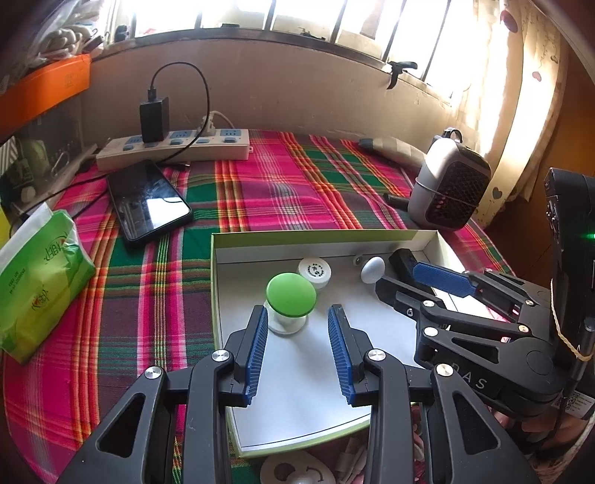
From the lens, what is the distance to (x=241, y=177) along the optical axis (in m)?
0.279

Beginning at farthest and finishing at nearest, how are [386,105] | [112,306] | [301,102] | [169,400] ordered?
[386,105] > [301,102] > [112,306] > [169,400]

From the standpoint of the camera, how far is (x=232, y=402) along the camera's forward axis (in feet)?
0.215

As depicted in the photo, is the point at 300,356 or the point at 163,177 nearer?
the point at 300,356

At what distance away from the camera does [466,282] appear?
137 millimetres

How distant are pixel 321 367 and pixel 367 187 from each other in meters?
0.281

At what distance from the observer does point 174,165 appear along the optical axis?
0.275 m

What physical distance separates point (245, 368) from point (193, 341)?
88 millimetres

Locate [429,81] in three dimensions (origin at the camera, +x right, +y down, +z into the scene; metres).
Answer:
(0.365, -0.472, 0.417)

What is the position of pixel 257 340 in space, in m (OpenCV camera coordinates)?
(-0.017, 0.037, 0.090)

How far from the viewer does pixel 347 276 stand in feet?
0.670

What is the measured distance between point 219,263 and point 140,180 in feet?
0.550

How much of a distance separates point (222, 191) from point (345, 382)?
238 mm

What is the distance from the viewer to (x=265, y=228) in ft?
0.740

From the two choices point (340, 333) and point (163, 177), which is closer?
point (340, 333)

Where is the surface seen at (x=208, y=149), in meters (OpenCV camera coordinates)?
(-0.126, -0.148, 0.285)

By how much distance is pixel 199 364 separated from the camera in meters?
0.071

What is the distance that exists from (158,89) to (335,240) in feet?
1.462

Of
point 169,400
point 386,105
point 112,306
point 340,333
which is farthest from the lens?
point 386,105

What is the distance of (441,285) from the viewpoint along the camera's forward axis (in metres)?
0.158

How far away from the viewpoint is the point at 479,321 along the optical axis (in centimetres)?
8.7

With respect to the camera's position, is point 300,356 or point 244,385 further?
point 300,356

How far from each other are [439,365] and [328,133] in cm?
53.6
